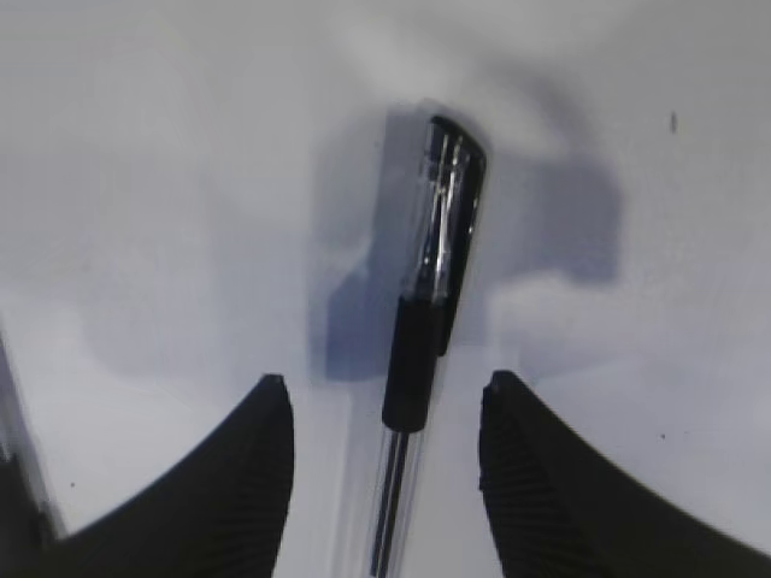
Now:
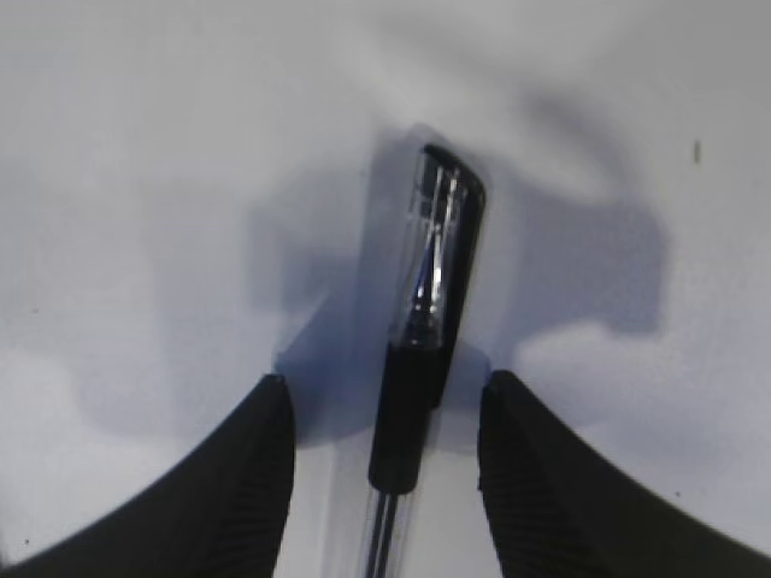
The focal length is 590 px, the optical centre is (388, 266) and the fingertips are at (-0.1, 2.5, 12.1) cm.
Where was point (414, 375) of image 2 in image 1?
[423, 321]
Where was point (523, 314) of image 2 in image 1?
[521, 268]
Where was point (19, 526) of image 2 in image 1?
[64, 470]
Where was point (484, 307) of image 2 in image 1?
[486, 262]
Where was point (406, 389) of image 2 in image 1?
[416, 334]
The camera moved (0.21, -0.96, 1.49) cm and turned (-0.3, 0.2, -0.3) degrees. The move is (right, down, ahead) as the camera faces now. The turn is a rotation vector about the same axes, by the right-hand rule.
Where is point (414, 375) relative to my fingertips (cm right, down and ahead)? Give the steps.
In image 1: (423, 321)
Lens distortion: small
Without the rotation = (423, 321) rotated by (0.3, -0.2, 0.3) degrees = (421, 318)
Disparity in y = 318 - 375 = -57 px
Pixels from centre = 318 - 266 = 52 px
Depth = (focal length · move down - pixels from centre · move ahead) / disparity = (590 · (-0.96) - 52 · 1.49) / (-57) = (-566.4 - 77.48) / (-57) = -643.88 / (-57) = 11.3 cm
Right of the camera = (x - centre x) · depth / focal length = (414 - 388) · 11.3 / 590 = 0.5 cm
Down from the camera = (y - centre y) · depth / focal length = (375 - 266) · 11.3 / 590 = 2.1 cm
Offset = (right, down, depth) - fingertips = (0.5, 2.1, 11.3) - (-0.1, 2.5, 12.1) = (0.6, -0.4, -0.8) cm
Between the fingers? yes
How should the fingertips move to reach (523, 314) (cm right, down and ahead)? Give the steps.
In image 1: (521, 268)
Lens distortion: small
Without the rotation = (521, 268) rotated by (0.3, -0.2, 0.3) degrees = (519, 266)
Disparity in y = 266 - 314 = -48 px
Pixels from centre = 266 - 266 = 0 px
Depth = (focal length · move down - pixels from centre · move ahead) / disparity = (590 · (-0.96) - 0 · 1.49) / (-48) = (-566.4 - 0) / (-48) = -566.4 / (-48) = 11.8 cm
Right of the camera = (x - centre x) · depth / focal length = (523 - 388) · 11.8 / 590 = 2.7 cm
Down from the camera = (y - centre y) · depth / focal length = (314 - 266) · 11.8 / 590 = 1.0 cm
Offset = (right, down, depth) - fingertips = (2.7, 1.0, 11.8) - (-0.1, 2.5, 12.1) = (2.8, -1.5, -0.3) cm
Between the fingers? maybe
